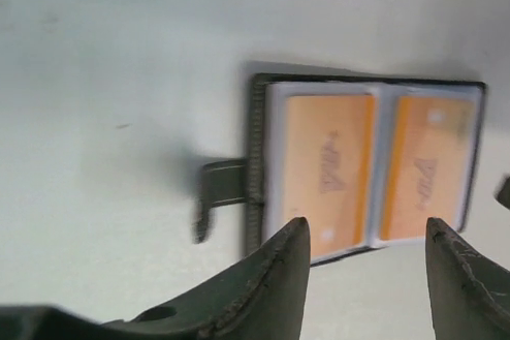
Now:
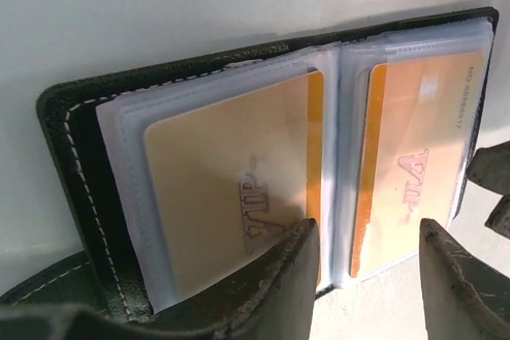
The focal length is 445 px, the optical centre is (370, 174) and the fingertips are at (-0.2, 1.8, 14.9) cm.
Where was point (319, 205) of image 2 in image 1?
[366, 177]
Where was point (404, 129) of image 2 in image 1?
[419, 140]
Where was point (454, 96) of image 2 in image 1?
[454, 126]
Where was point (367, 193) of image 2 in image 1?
[393, 178]
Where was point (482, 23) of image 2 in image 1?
[473, 88]
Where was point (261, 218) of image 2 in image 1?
[331, 173]
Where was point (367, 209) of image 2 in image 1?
[393, 189]
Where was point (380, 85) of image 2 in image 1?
[404, 108]
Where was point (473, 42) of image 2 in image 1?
[465, 96]
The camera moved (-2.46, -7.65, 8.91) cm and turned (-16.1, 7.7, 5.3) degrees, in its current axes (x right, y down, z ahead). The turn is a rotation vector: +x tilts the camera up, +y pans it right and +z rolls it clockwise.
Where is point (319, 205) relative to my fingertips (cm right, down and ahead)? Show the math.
In image 1: (366, 177)
Lens distortion: small
Corrected for the turn = (366, 177) rotated by (16.1, -7.7, -5.3) degrees = (298, 51)
Parallax in y = 51 - 205 = -154 px
Pixels from centre = 51 - 174 = -123 px
Depth = (focal length · move down - pixels from centre · move ahead) / parallax = (445 · (-7.65) - (-123) · 8.91) / (-154) = (-3404.25 - (-1095.93)) / (-154) = -2308.32 / (-154) = 15.0 cm
Right of the camera = (x - centre x) · depth / focal length = (319 - 370) · 15.0 / 445 = -1.7 cm
Down from the camera = (y - centre y) · depth / focal length = (205 - 174) · 15.0 / 445 = 1.0 cm
From the fingertips = (right, down, depth) - fingertips = (-1.7, 1.0, 15.0) - (-0.2, 1.8, 14.9) = (-1.5, -0.8, 0.1) cm
Between the fingers? maybe
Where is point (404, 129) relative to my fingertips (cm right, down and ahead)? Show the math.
In image 1: (419, 140)
Lens distortion: small
Corrected for the turn = (419, 140) rotated by (16.1, -7.7, -5.3) degrees = (350, 7)
Parallax in y = 7 - 129 = -122 px
Pixels from centre = 7 - 174 = -167 px
Depth = (focal length · move down - pixels from centre · move ahead) / parallax = (445 · (-7.65) - (-167) · 8.91) / (-122) = (-3404.25 - (-1487.97)) / (-122) = -1916.28 / (-122) = 15.7 cm
Right of the camera = (x - centre x) · depth / focal length = (404 - 370) · 15.7 / 445 = 1.2 cm
Down from the camera = (y - centre y) · depth / focal length = (129 - 174) · 15.7 / 445 = -1.6 cm
From the fingertips = (right, down, depth) - fingertips = (1.2, -1.6, 15.7) - (-0.2, 1.8, 14.9) = (1.4, -3.4, 0.8) cm
Between the fingers? no
